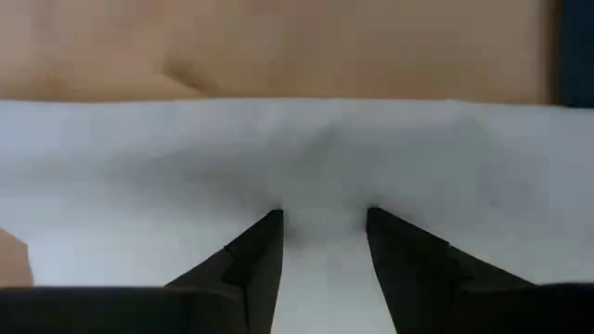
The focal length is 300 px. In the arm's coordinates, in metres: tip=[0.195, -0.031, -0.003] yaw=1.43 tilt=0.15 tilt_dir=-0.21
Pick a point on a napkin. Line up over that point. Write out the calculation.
Napkin: at (297, 149)
Where the gripper would land: (326, 213)
Offset right in the picture ≈ -0.011 m
Offset up in the picture ≈ 0.027 m
Picture right, in the arm's axes = (cos(yaw), sin(yaw)) = (cos(1.43), sin(1.43)) = (0.140, 0.990)
Picture up, in the arm's axes = (-sin(yaw), cos(yaw)) = (-0.990, 0.140)
Move = offset right × picture right + offset up × picture up = -0.011 × (0.140, 0.990) + 0.027 × (-0.990, 0.140) = (-0.028, -0.007) m
New position = tip + move = (0.195, -0.031) + (-0.028, -0.007) = (0.167, -0.038) m
Length of the move = √((-0.028)² + (-0.007)²) = 0.029 m
Lined up already (within 0.02 m)? 0.029 ≥ 0.02, so no
